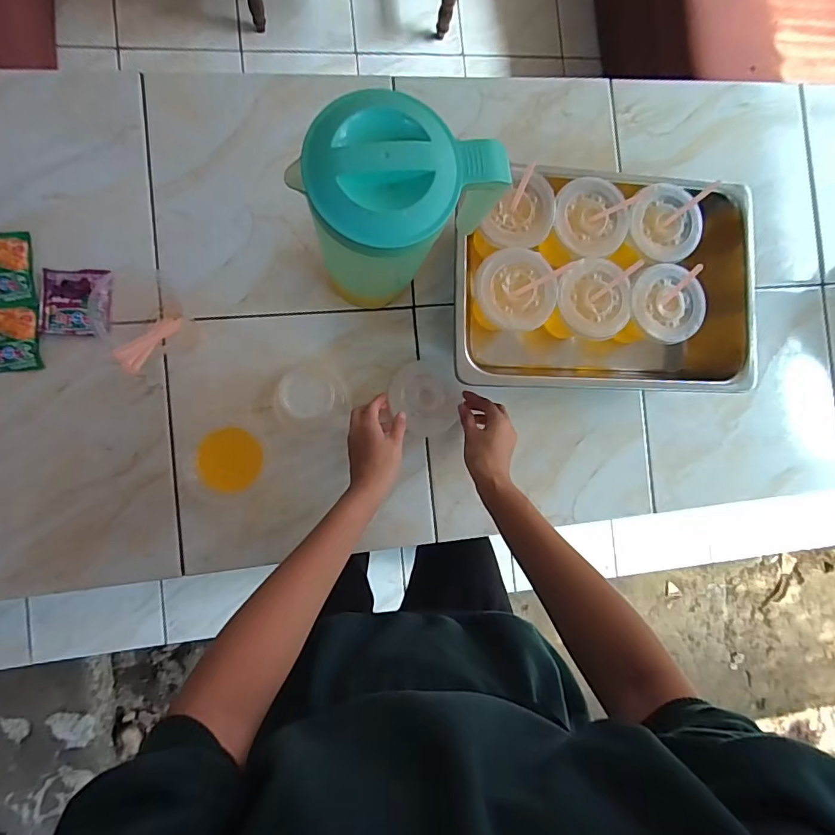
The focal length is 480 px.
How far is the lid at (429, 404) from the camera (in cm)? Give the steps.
Edges: (423, 360), (423, 438)
Physical size: about 9.5 cm
Apparent size = 438 - 360 = 78 px
Distance from the camera = focal length * physical size / apparent size = 480 * 9.5 / 78 = 58.5 cm
